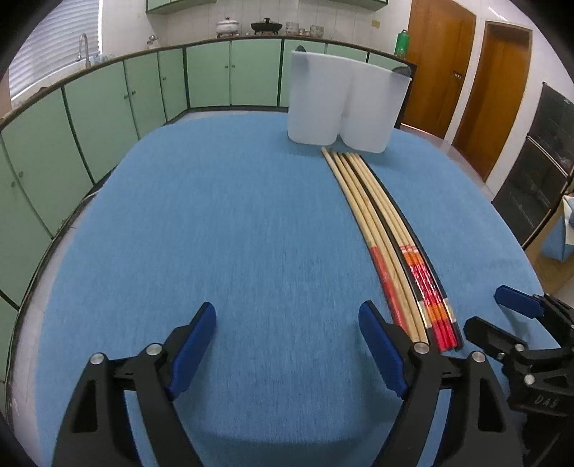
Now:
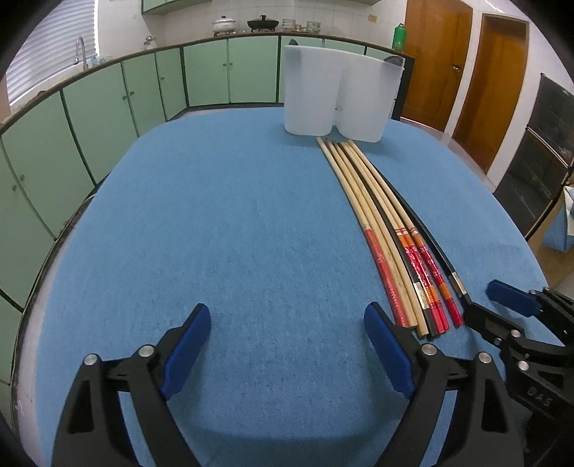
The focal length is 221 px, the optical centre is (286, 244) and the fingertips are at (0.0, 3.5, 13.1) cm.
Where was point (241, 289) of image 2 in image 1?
[244, 307]
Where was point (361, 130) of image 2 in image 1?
[365, 140]
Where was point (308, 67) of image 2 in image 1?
[315, 75]
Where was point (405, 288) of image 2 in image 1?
[409, 307]
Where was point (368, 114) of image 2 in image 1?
[373, 124]
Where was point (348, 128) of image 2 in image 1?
[352, 138]
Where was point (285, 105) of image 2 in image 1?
[289, 112]
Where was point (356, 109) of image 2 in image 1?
[361, 119]
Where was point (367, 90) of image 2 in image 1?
[374, 100]
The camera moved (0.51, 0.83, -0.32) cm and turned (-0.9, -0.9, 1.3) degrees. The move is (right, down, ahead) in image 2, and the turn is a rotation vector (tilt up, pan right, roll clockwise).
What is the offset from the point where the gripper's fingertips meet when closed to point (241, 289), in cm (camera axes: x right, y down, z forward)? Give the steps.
In image 1: (244, 307)
Lens distortion: small
Corrected for the turn = (244, 307) rotated by (0.9, 0.9, -1.3) degrees = (249, 304)
Parallax in y = 304 - 289 = 15 px
Pixels from centre = 304 - 244 = 60 px
Depth = (focal length × move down - pixels from centre × move ahead) / parallax = (221 × 0.83 - 60 × (-0.32)) / 15 = (183.43 - (-19.2)) / 15 = 202.63 / 15 = 13.5 cm
Right of the camera ≈ -2.9 cm
Down from the camera ≈ 2.9 cm
Offset = (right, down, depth) - fingertips = (-2.9, 2.9, 13.5) - (0.0, 3.5, 13.1) = (-2.9, -0.6, 0.4) cm
Would closing now pinch that exact spot? maybe
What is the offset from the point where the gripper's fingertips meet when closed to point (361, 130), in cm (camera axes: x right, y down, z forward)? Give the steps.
In image 1: (365, 140)
Lens distortion: too large to triangulate
Estimated depth ≈ 25.4 cm
Right of the camera ≈ 9.9 cm
Down from the camera ≈ -15.1 cm
Offset = (right, down, depth) - fingertips = (9.9, -15.1, 25.4) - (0.0, 3.5, 13.1) = (9.9, -18.6, 12.3) cm
Would closing now pinch that exact spot? no
